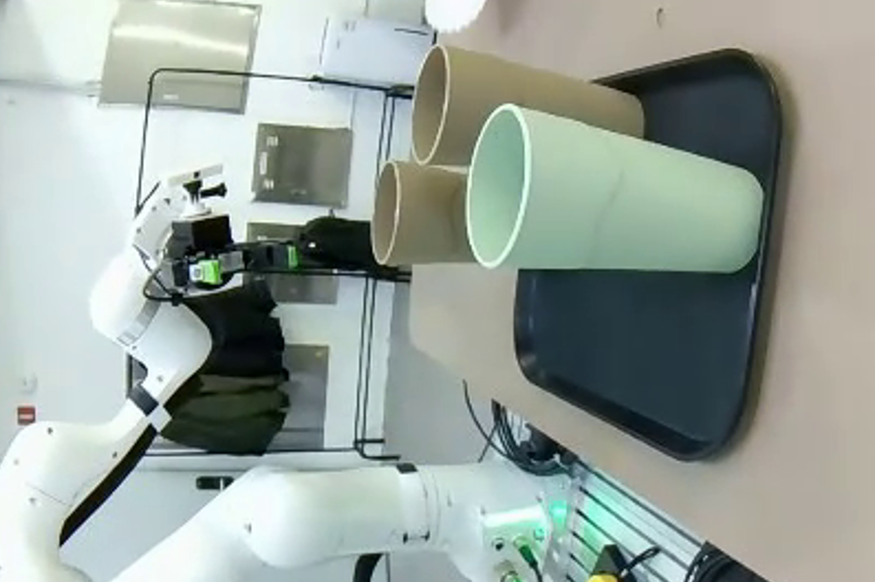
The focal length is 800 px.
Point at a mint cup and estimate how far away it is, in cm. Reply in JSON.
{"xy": [567, 192], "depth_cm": 38.2}
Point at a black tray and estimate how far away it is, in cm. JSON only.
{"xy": [651, 351], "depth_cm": 56.5}
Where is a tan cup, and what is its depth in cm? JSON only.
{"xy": [463, 87], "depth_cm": 49.0}
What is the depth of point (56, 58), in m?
3.415
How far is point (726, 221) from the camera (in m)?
0.435
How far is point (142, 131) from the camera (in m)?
3.691
